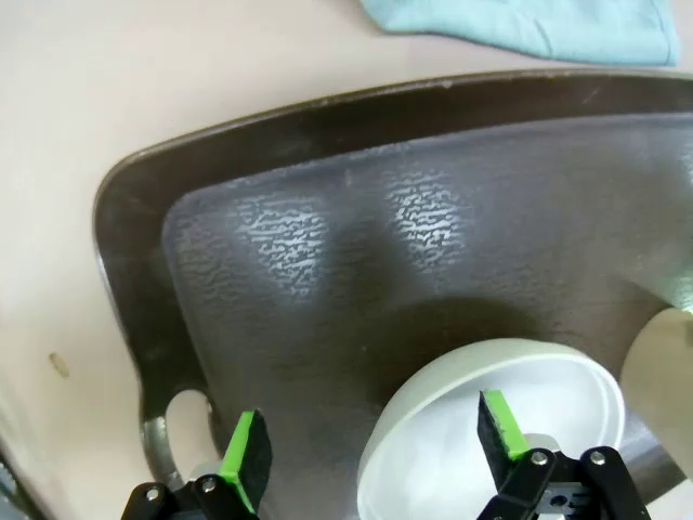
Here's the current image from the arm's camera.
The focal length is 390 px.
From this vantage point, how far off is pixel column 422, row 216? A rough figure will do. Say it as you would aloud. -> sixteen centimetres
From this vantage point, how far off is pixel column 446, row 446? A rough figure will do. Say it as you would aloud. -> sixteen centimetres
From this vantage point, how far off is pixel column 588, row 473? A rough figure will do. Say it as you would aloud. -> eight centimetres
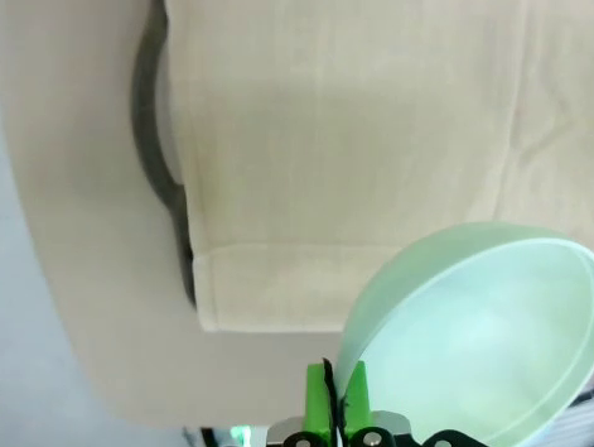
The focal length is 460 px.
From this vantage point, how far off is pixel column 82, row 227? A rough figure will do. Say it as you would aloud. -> twenty-seven centimetres
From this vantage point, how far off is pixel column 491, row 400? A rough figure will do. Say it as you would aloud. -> seventeen centimetres
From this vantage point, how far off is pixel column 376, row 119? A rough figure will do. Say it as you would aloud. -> twenty-six centimetres
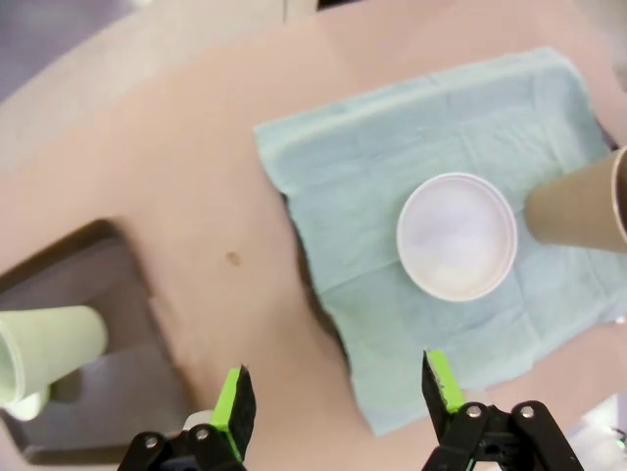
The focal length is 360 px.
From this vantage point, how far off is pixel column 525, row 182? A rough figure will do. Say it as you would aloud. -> thirty-three centimetres
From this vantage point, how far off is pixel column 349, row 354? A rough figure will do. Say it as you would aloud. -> thirty-four centimetres
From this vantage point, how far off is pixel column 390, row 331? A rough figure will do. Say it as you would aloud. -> thirty-four centimetres
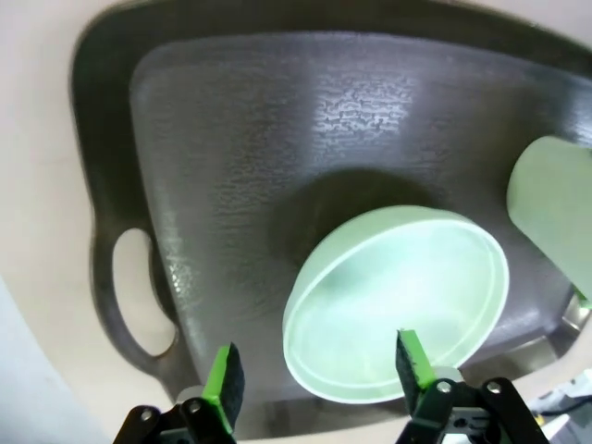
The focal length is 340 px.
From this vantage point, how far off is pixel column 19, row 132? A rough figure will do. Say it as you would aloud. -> twelve centimetres
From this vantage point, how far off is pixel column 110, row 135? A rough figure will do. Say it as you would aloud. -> thirteen centimetres
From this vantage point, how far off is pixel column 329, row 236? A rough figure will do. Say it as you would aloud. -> seventeen centimetres
